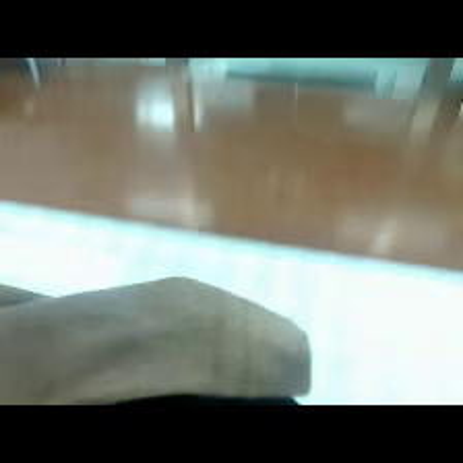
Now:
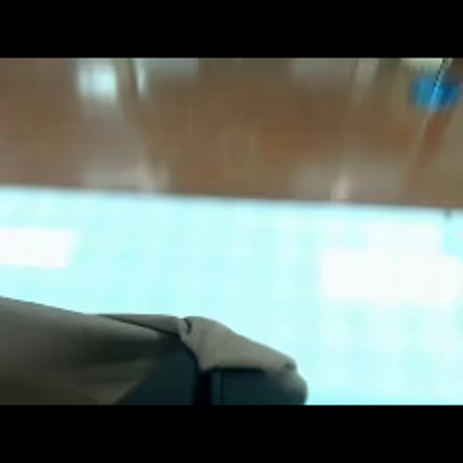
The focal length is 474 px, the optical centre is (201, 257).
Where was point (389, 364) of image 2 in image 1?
out of view
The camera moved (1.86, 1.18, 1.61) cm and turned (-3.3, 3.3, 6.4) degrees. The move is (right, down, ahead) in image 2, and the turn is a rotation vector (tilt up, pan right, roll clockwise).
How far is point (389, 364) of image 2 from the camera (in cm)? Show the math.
Match in image 1: out of view, so can't triangulate
Estimated depth: about 59.8 cm
